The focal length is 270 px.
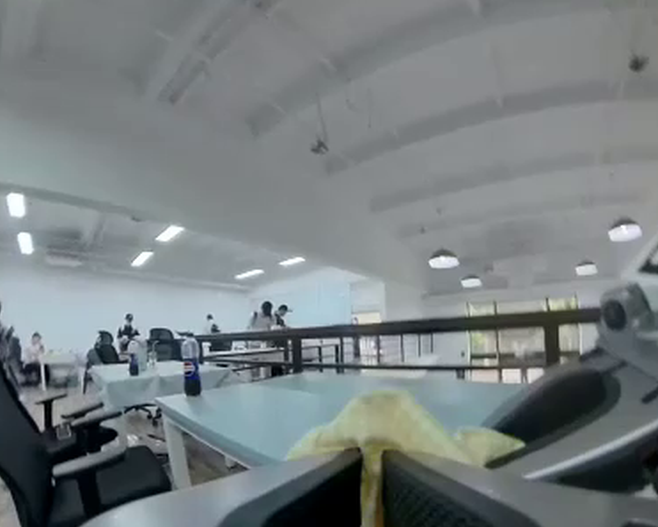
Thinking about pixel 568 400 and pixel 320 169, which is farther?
pixel 320 169

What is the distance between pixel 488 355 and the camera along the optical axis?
5.434 metres

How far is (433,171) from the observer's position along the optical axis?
440.1cm

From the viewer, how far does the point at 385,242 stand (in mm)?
6162

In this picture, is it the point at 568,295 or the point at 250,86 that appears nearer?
the point at 250,86

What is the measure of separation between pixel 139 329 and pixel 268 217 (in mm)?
3874

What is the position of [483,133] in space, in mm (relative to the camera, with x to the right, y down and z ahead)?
(2129, -1960, 3379)

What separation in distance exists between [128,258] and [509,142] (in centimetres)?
731.3

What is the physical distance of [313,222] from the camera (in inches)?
175.37

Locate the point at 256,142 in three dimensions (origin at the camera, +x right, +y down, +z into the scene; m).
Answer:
(-1.004, -1.662, 3.619)

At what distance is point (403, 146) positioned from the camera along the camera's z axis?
12.244 feet

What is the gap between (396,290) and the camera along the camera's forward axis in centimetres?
561.3

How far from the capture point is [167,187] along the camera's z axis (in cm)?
266.4

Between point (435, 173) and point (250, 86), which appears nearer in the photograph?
point (250, 86)

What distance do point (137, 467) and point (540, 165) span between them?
5717mm

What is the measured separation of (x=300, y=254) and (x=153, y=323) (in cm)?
372.5

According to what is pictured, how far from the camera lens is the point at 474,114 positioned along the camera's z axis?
3.099 metres
